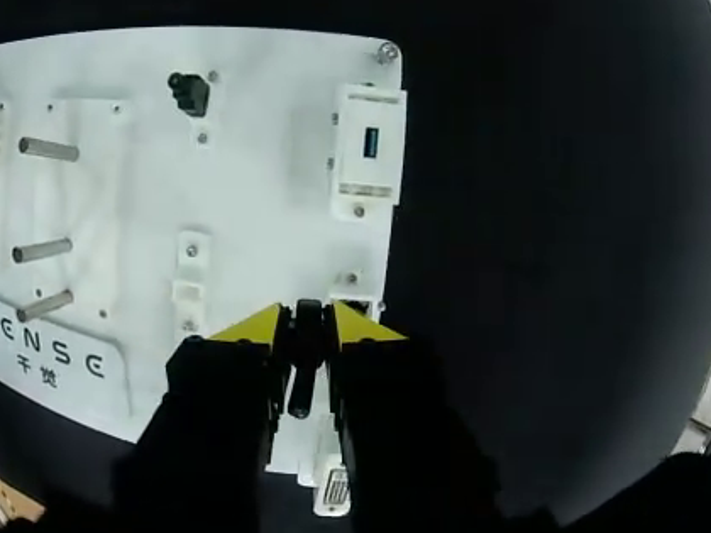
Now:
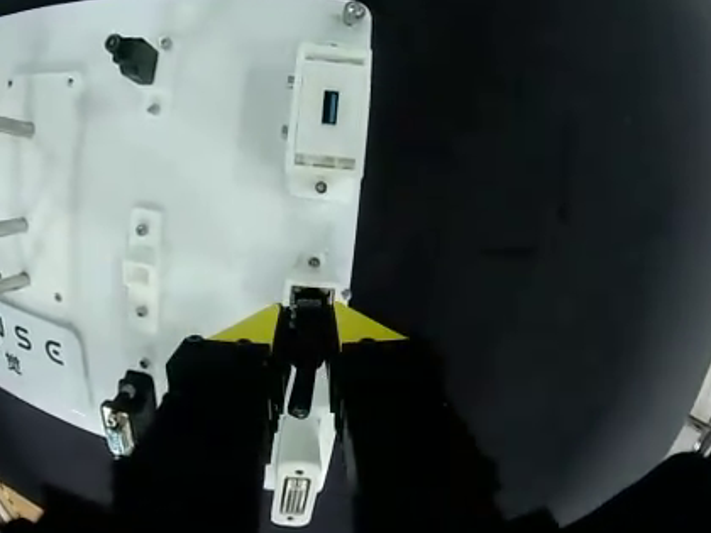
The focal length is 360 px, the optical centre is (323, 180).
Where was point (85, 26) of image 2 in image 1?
[127, 54]
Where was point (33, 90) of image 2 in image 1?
[76, 115]
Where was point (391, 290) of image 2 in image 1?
[416, 302]
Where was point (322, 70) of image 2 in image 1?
[363, 108]
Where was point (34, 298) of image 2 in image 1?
[77, 315]
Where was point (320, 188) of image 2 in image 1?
[359, 213]
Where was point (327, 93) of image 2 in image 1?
[368, 130]
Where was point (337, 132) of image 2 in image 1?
[377, 165]
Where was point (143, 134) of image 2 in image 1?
[191, 162]
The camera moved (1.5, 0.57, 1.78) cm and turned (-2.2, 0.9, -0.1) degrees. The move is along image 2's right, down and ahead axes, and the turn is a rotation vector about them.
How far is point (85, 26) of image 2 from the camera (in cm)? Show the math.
Same point in image 1: (127, 54)
Lens distortion: too large to triangulate
Estimated depth ≈ 14.6 cm
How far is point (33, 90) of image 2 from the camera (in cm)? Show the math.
Same point in image 1: (76, 115)
Lens distortion: too large to triangulate
Estimated depth ≈ 14.0 cm
